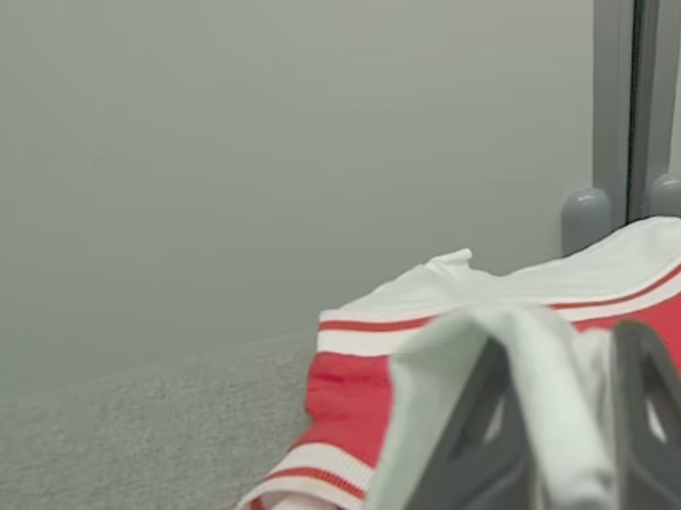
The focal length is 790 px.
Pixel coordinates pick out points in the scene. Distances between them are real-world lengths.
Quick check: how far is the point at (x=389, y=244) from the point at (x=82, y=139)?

19.1 centimetres.

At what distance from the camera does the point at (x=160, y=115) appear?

50.7 centimetres.

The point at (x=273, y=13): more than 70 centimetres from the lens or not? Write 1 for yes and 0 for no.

0

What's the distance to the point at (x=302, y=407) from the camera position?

25.0 centimetres.

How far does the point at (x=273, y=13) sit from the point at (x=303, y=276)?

17.7 centimetres.

